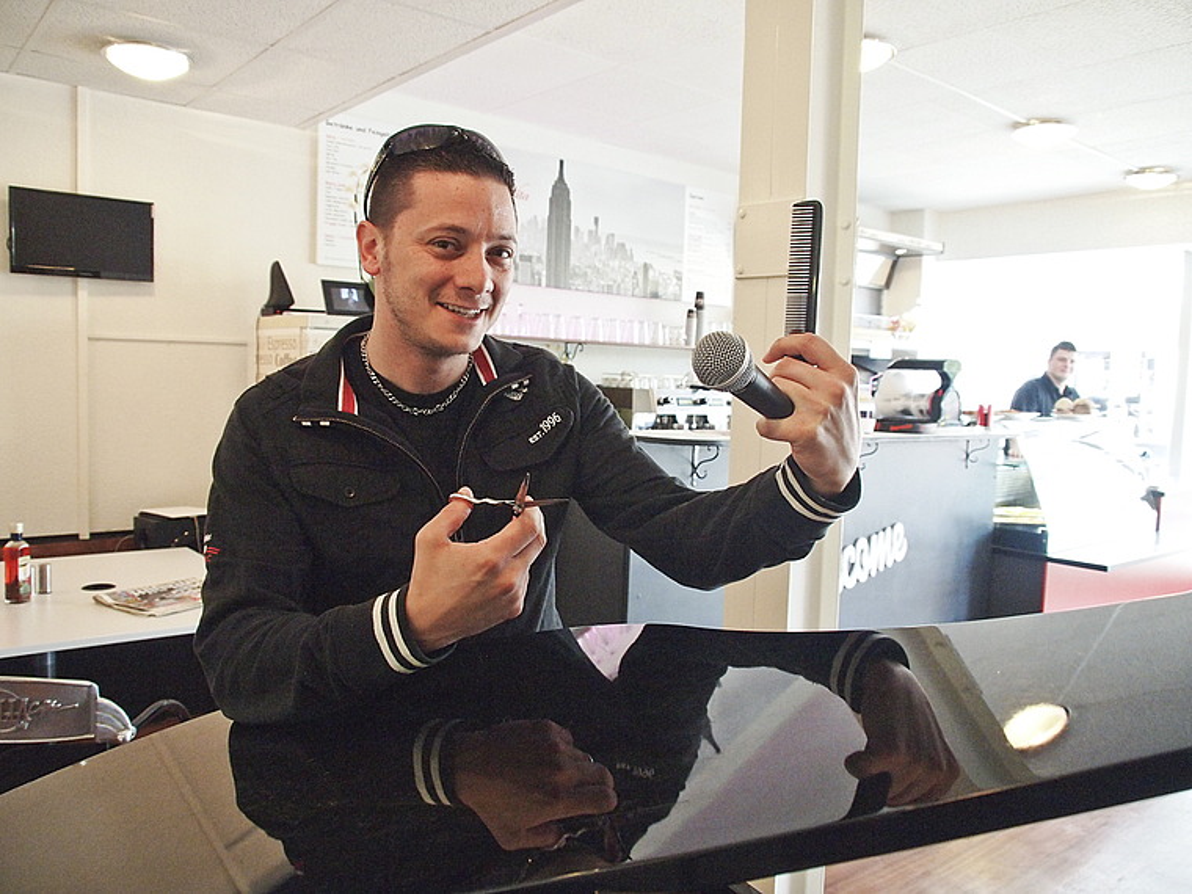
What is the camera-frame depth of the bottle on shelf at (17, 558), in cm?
258.0
